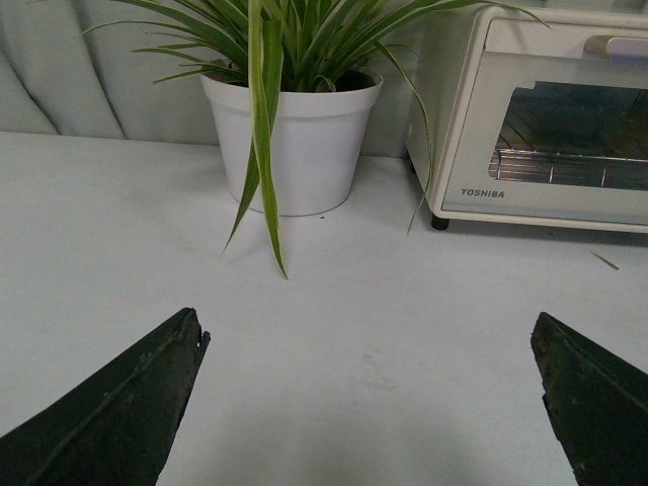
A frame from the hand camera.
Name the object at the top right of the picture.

A Toshiba toaster oven

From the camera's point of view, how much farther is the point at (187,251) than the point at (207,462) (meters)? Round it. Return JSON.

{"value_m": 0.16}

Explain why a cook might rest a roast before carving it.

Resting lets the juices settle back into the meat so that fewer run out when it is cut.

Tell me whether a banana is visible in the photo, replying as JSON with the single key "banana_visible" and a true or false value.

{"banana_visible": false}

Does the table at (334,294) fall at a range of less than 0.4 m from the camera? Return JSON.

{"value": true}

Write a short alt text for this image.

A gripper's dark jaws reach over a white surface with a potted plant and a toaster oven at the back.

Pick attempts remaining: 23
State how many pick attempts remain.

23 pick attempts

